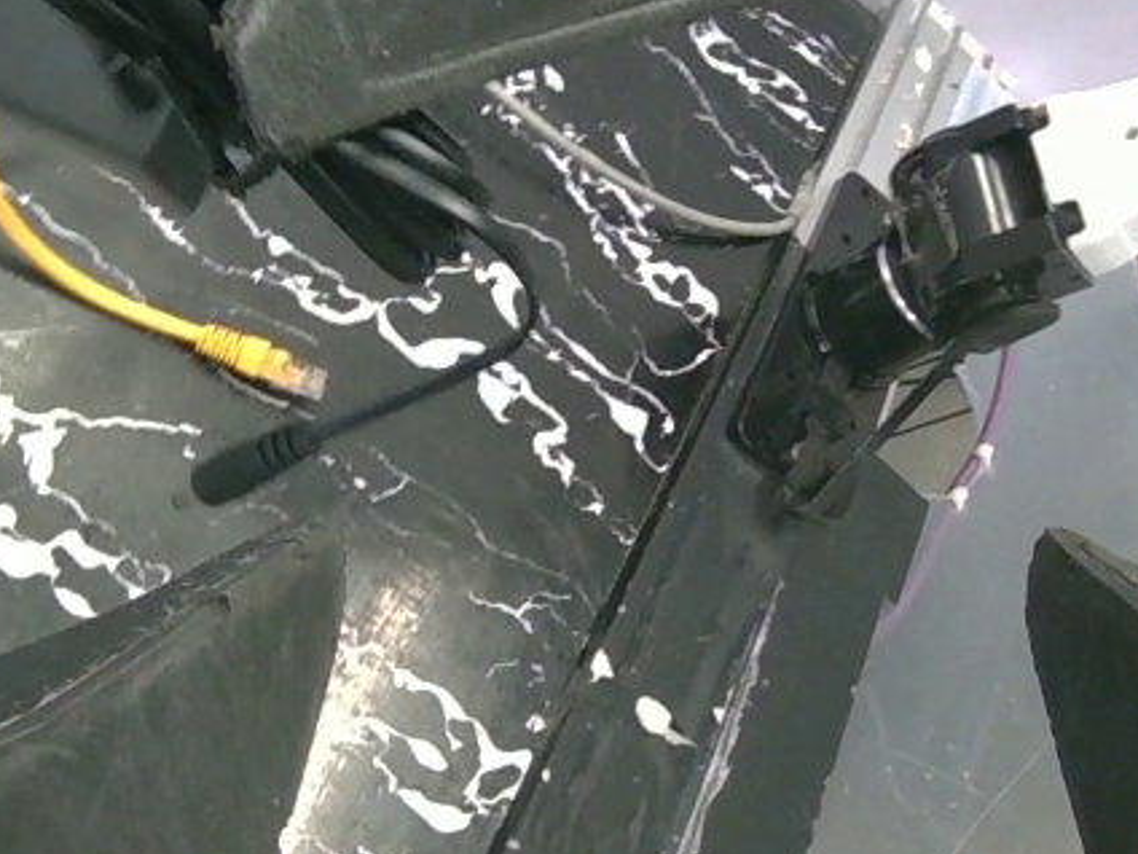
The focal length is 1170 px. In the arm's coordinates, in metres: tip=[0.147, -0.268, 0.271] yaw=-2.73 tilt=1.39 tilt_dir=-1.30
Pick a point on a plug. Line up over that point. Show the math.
Plug: pixel (288, 369)
Where the gripper would land: (158, 791)
Error right in the picture ≈ 0.012 m
Error up in the picture ≈ 0.139 m
Picture right, in the arm's axes = (cos(yaw), sin(yaw)) = (cos(-2.73), sin(-2.73)) = (-0.916, -0.400)
Picture up, in the arm's axes = (-sin(yaw), cos(yaw)) = (0.400, -0.916)
Move = error right × picture right + error up × picture up = 0.012 × (-0.916, -0.400) + 0.139 × (0.400, -0.916) = (0.045, -0.132) m
New position = tip + move = (0.147, -0.268) + (0.045, -0.132) = (0.192, -0.400) m
Distance to move = √(0.045² + (-0.132)²) = 0.139 m
Lined up to begin with (within 0.02 m)? 0.139 ≥ 0.02, so no
